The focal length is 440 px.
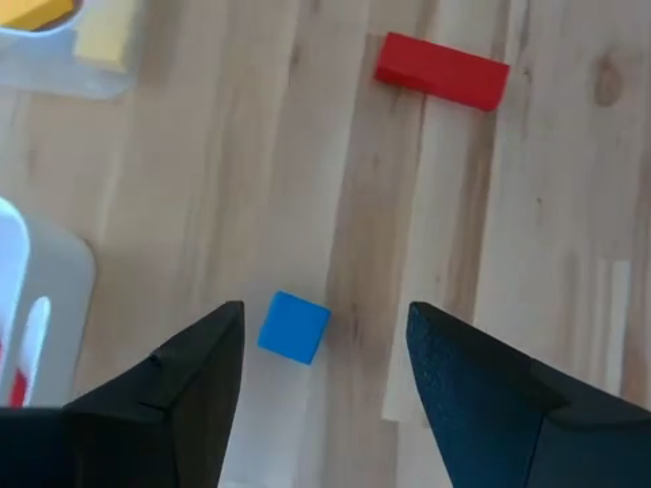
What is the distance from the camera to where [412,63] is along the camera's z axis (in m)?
0.27

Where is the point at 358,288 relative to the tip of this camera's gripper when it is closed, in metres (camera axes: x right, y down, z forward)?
(0.017, 0.006, 0.152)

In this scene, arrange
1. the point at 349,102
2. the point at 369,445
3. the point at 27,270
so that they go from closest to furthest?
the point at 27,270 → the point at 369,445 → the point at 349,102

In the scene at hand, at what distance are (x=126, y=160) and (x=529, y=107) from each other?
25.1 centimetres

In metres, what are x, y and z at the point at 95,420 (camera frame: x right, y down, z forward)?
(-0.019, 0.015, 0.035)

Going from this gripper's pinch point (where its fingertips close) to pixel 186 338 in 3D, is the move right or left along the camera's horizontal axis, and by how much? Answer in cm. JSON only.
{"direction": "left", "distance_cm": 2.8}

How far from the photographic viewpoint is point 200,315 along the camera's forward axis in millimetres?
253

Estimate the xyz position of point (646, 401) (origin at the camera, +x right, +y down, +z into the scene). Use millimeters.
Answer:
(184, 91, 264)

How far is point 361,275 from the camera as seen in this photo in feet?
0.86

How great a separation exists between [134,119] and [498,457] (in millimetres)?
266

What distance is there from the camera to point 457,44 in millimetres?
284

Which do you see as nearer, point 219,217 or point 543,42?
point 219,217

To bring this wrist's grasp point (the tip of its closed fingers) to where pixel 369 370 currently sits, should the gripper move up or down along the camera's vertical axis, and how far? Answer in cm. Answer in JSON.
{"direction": "down", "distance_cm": 5.3}

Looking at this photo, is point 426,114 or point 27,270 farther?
point 426,114

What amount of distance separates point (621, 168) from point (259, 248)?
0.743ft

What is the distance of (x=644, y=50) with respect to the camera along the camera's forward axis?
0.956ft

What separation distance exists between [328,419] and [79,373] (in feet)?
0.48

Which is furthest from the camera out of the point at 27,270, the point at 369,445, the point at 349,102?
the point at 349,102

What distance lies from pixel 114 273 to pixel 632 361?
30.9 centimetres

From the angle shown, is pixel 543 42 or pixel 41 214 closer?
pixel 41 214

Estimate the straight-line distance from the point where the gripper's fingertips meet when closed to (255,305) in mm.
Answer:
153

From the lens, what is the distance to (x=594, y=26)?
0.956ft

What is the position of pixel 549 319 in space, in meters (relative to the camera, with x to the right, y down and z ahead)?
(0.131, 0.044, 0.267)

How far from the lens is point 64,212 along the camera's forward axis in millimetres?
255

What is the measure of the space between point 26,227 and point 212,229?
0.10m

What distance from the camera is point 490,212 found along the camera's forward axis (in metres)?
0.27

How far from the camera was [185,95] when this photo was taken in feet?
0.88
